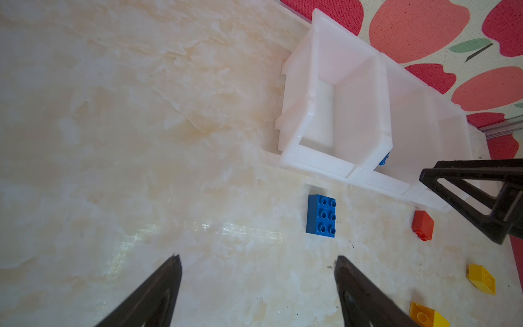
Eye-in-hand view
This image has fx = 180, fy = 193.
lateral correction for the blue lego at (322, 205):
Right.
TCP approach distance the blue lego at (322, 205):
128 millimetres.
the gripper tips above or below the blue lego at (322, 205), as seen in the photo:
Below.
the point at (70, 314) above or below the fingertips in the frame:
Below.
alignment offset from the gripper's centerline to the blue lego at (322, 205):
Right 87 millimetres, then down 70 millimetres.
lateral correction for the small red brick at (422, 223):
Right.
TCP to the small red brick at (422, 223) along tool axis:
183 millimetres.
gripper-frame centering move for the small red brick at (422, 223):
Right 301 millimetres, then down 157 millimetres.
